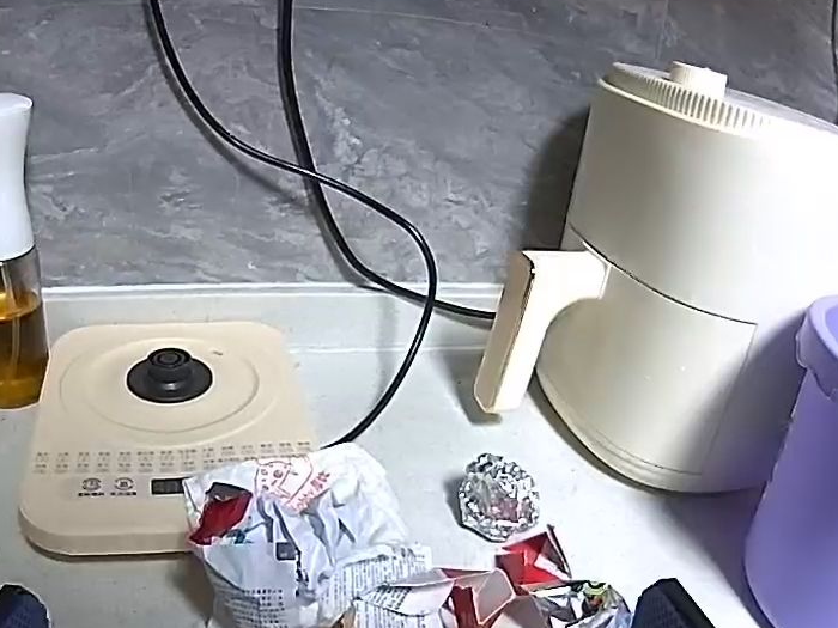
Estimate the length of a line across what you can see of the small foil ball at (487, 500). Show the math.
Physical size ≈ 4.8 cm
Opposite edges: (455, 505), (537, 493)
Size in the image = sqrt((537 - 455)^2 + (505 - 493)^2) = 83 px
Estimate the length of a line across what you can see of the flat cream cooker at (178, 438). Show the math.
Physical size ≈ 17.2 cm
Opposite edges: (29, 442), (315, 436)
Size in the image = sqrt((315 - 29)^2 + (442 - 436)^2) = 286 px
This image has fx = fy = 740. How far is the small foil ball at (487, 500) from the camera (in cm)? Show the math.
Distance from the camera = focal length * physical size / size in the image = 740 * 4.8 / 83 = 42.8 cm
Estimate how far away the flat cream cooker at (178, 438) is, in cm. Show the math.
Distance from the camera = focal length * physical size / size in the image = 740 * 17.2 / 286 = 44.5 cm
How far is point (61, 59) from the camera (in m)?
0.442
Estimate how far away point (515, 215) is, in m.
0.579
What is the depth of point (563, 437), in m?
0.515
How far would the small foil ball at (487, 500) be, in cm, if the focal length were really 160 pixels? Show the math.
Distance from the camera = focal length * physical size / size in the image = 160 * 4.8 / 83 = 9.3 cm
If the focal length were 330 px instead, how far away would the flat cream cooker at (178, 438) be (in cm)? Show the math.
Distance from the camera = focal length * physical size / size in the image = 330 * 17.2 / 286 = 19.8 cm
